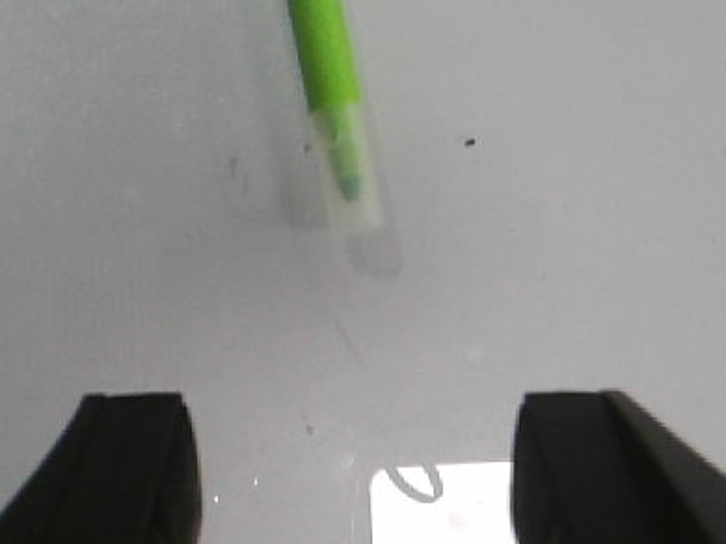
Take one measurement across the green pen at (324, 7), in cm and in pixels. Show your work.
Real size ~ 1.5 cm
Edges: (291, 14), (344, 4)
Size in pixels = sqrt((344 - 291)**2 + (14 - 4)**2) = 54 px
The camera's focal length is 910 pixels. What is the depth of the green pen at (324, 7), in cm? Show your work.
Depth = focal length * real size / size in pixels = 910 * 1.5 / 54 = 25.3 cm
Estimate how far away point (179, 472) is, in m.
0.103
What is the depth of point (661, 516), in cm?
8.7
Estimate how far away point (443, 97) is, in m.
0.269
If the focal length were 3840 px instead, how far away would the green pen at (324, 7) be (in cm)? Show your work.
Depth = focal length * real size / size in pixels = 3840 * 1.5 / 54 = 106.7 cm
